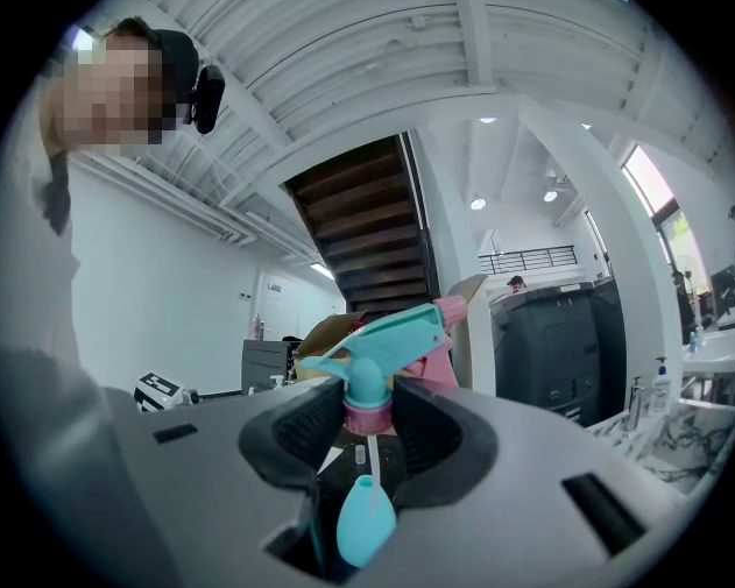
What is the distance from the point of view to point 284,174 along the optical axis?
1.37m

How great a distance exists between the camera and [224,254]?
2088 millimetres

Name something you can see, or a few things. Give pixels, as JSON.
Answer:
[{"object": "bottle", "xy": [365, 523]}]

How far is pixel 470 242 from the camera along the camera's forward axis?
710 mm

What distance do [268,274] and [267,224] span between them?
1102mm

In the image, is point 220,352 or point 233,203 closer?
point 233,203

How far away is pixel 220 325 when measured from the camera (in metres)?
1.97

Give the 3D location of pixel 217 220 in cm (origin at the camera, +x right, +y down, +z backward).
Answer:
(-187.8, -91.2, -170.2)

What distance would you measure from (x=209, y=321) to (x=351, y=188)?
2.40m

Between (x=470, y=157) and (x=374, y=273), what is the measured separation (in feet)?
14.04

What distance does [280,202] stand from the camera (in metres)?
1.72

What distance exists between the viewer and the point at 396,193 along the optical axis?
1578mm

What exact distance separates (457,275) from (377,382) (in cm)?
82.2

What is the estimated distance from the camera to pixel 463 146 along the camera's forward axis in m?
3.22

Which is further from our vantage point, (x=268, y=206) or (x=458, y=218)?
(x=268, y=206)

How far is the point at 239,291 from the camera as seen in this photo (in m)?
2.29

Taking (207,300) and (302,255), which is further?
(302,255)

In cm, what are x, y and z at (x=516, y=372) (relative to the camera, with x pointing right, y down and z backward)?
(69.7, 36.8, -63.6)
